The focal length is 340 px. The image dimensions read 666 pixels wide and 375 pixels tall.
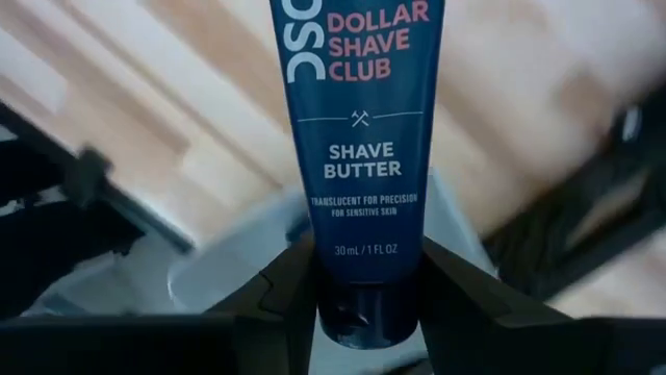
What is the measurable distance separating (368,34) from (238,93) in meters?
0.214

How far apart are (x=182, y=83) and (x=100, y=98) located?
7.3cm

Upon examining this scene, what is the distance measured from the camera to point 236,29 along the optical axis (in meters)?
0.242

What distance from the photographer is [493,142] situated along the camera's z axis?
25.3 cm

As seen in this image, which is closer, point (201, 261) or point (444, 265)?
point (444, 265)

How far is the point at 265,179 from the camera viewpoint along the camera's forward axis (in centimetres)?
28.3

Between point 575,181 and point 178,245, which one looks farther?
point 178,245

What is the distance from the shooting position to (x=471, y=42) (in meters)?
0.230

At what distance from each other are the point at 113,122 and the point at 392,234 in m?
0.286

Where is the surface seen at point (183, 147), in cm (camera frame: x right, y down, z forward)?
(-12.4, -3.4, 27.9)

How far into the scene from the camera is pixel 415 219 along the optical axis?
79 mm

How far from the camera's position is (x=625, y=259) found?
276 mm

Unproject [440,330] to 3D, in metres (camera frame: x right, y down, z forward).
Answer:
(0.025, 0.033, 0.079)

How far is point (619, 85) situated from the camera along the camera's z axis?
231mm

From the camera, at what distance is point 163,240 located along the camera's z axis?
0.314m

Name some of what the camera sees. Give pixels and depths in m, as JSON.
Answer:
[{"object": "flat navy tube", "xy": [359, 125], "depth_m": 0.071}, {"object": "grey bin", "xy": [234, 265], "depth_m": 0.285}]

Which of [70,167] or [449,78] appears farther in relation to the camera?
[70,167]

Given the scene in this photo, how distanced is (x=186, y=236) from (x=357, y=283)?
27.0 cm
